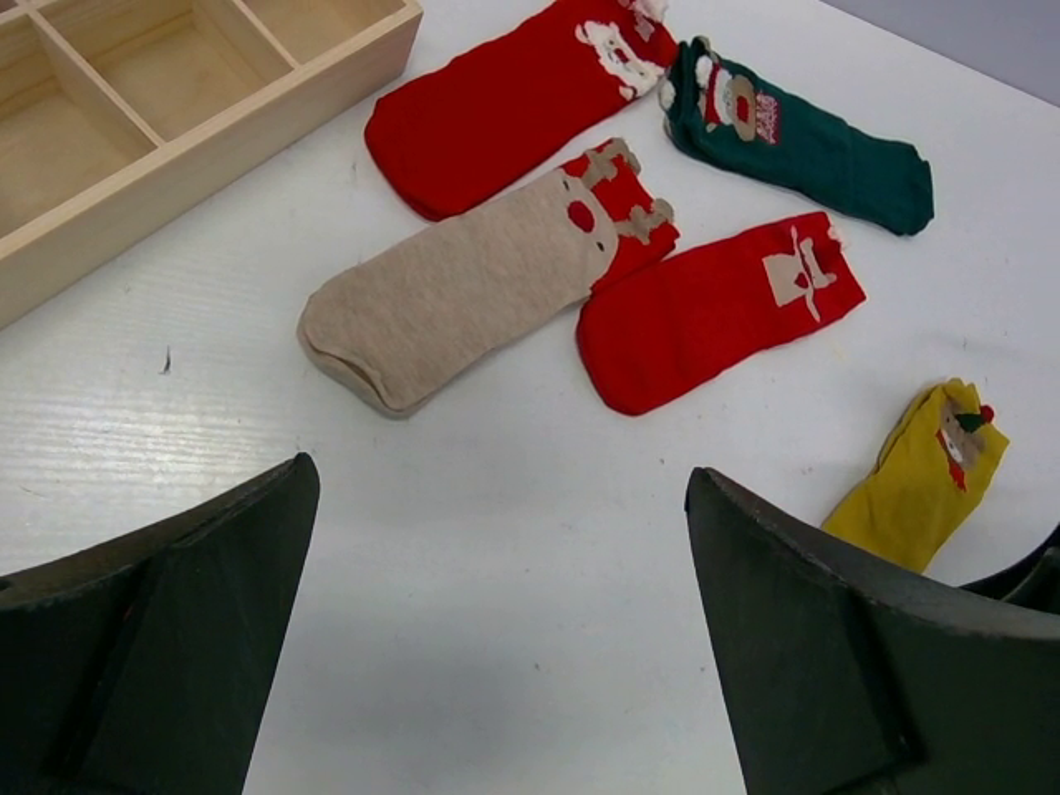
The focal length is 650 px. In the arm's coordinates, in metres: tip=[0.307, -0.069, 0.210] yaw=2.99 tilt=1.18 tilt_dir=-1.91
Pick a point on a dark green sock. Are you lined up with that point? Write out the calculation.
Dark green sock: pixel (749, 128)
Going straight down, the gripper lands at: (357, 529)
Gap right in the image ≈ 0.256 m
Gap up in the image ≈ 0.298 m
Image right, in the arm's axes = (cos(yaw), sin(yaw)) = (cos(2.99), sin(2.99)) = (-0.989, 0.151)
Image up, in the arm's axes = (-sin(yaw), cos(yaw)) = (-0.151, -0.989)
Move = gap right · image right + gap up · image up = 0.256 · (-0.989, 0.151) + 0.298 · (-0.151, -0.989) = (-0.298, -0.256) m
Goal = tip + move = (0.307, -0.069) + (-0.298, -0.256) = (0.009, -0.325) m
Distance to move = √((-0.298)² + (-0.256)²) = 0.393 m
Lined up (within 0.02 m)? 0.393 ≥ 0.02, so no
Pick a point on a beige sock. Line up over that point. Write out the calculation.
Beige sock: pixel (403, 322)
Going straight down, the gripper lands at: (357, 529)
Gap right in the image ≈ 0.013 m
Gap up in the image ≈ 0.107 m
Image right, in the arm's axes = (cos(yaw), sin(yaw)) = (cos(2.99), sin(2.99)) = (-0.989, 0.151)
Image up, in the arm's axes = (-sin(yaw), cos(yaw)) = (-0.151, -0.989)
Move = gap right · image right + gap up · image up = 0.013 · (-0.989, 0.151) + 0.107 · (-0.151, -0.989) = (-0.029, -0.104) m
Goal = tip + move = (0.307, -0.069) + (-0.029, -0.104) = (0.278, -0.173) m
Distance to move = √((-0.029)² + (-0.104)²) = 0.108 m
Already lined up (within 0.02 m)? 0.108 ≥ 0.02, so no
